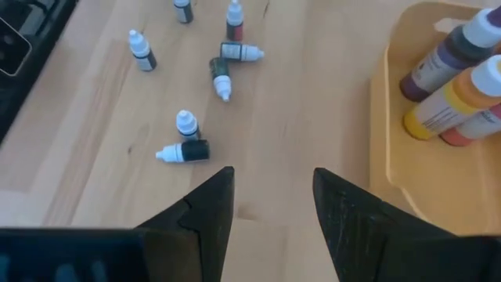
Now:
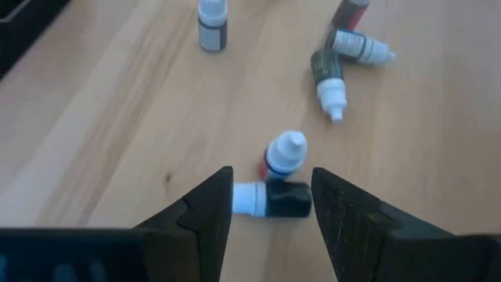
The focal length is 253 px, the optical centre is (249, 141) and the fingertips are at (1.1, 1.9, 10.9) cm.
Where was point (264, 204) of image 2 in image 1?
[181, 154]
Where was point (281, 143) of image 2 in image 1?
[179, 118]
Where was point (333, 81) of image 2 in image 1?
[220, 77]
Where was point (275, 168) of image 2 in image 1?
[183, 132]
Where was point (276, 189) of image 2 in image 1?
[188, 146]
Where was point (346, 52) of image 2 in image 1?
[230, 56]
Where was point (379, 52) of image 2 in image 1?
[251, 53]
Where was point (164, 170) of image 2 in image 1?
[127, 146]
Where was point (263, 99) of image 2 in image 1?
[182, 94]
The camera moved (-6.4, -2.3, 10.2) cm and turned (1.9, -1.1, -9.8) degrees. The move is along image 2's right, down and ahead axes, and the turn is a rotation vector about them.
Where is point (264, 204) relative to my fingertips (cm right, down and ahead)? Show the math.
In image 1: (181, 154)
Lens distortion: small
With the camera's turn undone = (181, 154) rotated by (-1.9, 1.1, 9.8) degrees = (184, 151)
Parallax in x = 184 − 264 = -80 px
Pixels from centre = 184 − 249 = -65 px
Depth = (focal length × move right − pixels from centre × move ahead) ÷ parallax = (253 × (-6.4) − (-65) × 10.2) ÷ (-80) = (-1619.2 − (-663)) ÷ (-80) = -956.2 ÷ (-80) = 12.0 cm
Right of the camera = (x − centre x) × depth ÷ focal length = (264 − 249) × 12.0 ÷ 253 = 0.7 cm
Down from the camera = (y − centre y) × depth ÷ focal length = (204 − 141) × 12.0 ÷ 253 = 3.0 cm
From the fingertips = (right, down, depth) − fingertips = (0.7, 3.0, 12.0) − (1.1, 1.9, 10.9) = (-0.4, 1.1, 1.1) cm
Between the fingers? maybe
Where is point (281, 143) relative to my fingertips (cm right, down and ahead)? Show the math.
In image 1: (179, 118)
Lens distortion: small
With the camera's turn undone = (179, 118) rotated by (-1.9, 1.1, 9.8) degrees = (189, 115)
Parallax in x = 189 − 281 = -92 px
Pixels from centre = 189 − 249 = -60 px
Depth = (focal length × move right − pixels from centre × move ahead) ÷ parallax = (253 × (-6.4) − (-60) × 10.2) ÷ (-92) = (-1619.2 − (-612)) ÷ (-92) = -1007.2 ÷ (-92) = 10.9 cm
Right of the camera = (x − centre x) × depth ÷ focal length = (281 − 249) × 10.9 ÷ 253 = 1.4 cm
Down from the camera = (y − centre y) × depth ÷ focal length = (143 − 141) × 10.9 ÷ 253 = 0.1 cm
From the fingertips = (right, down, depth) − fingertips = (1.4, 0.1, 10.9) − (1.1, 1.9, 10.9) = (0.3, -1.8, 0.0) cm
Between the fingers? maybe
